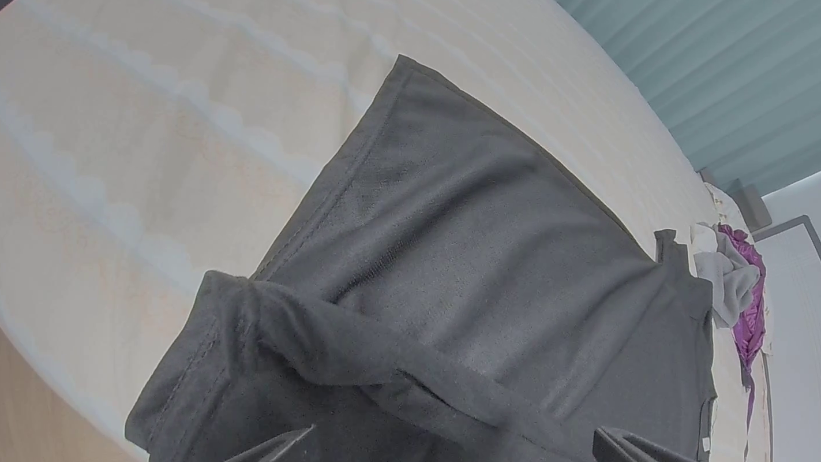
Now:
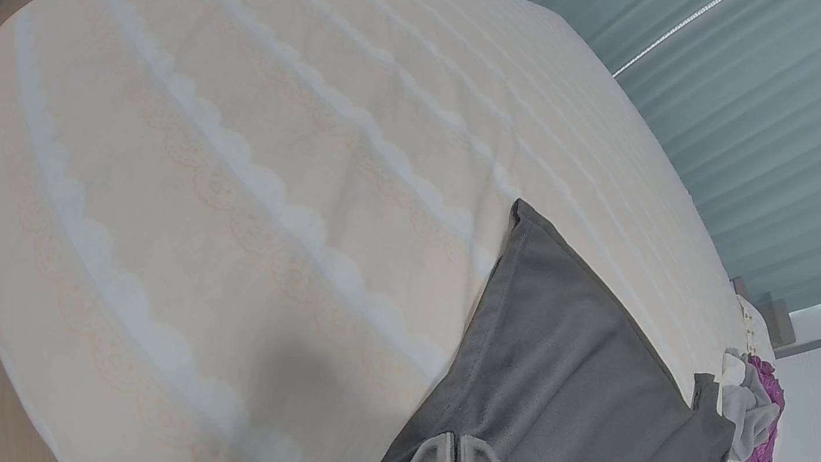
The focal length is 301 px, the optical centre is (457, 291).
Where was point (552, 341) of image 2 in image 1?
[447, 160]
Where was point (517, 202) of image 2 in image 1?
[398, 58]
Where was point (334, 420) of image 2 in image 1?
[216, 222]
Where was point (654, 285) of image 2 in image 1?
[586, 143]
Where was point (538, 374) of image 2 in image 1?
[431, 183]
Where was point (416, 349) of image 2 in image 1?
[294, 164]
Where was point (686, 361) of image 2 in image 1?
[640, 218]
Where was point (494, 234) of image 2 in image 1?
[373, 82]
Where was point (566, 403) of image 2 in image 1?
[475, 217]
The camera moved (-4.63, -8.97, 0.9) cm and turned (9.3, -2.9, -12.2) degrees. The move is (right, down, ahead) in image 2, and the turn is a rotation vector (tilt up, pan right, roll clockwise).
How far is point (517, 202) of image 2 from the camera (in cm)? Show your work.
Match in image 1: (398, 58)
Lens distortion: too large to triangulate
Depth ≈ 22.3 cm
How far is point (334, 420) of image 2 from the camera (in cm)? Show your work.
Match in image 1: (216, 222)
Lens distortion: too large to triangulate
Depth ≈ 11.6 cm
